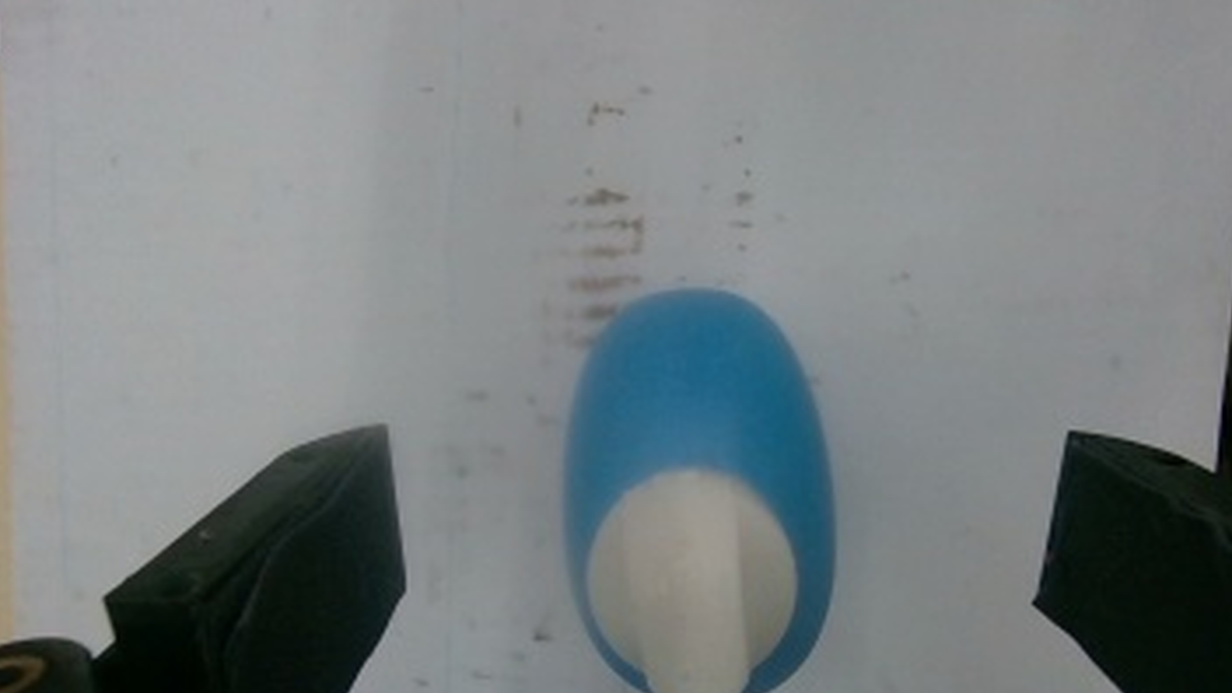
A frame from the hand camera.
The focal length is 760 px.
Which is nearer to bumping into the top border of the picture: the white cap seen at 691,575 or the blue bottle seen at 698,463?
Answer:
The blue bottle.
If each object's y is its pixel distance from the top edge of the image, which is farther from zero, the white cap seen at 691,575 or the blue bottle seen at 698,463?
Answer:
The white cap.
